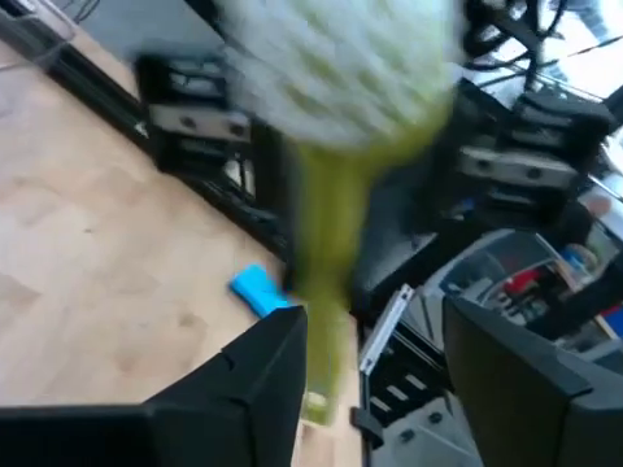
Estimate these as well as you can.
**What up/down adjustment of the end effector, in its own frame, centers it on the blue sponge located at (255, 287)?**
18.3cm down

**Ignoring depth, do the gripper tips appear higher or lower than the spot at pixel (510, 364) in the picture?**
Higher

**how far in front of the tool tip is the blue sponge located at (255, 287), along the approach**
Approximately 37.7cm

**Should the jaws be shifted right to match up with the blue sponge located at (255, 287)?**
No

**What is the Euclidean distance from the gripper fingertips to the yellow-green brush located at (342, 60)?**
Approximately 6.5cm

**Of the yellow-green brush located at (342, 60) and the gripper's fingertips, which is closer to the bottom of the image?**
The gripper's fingertips

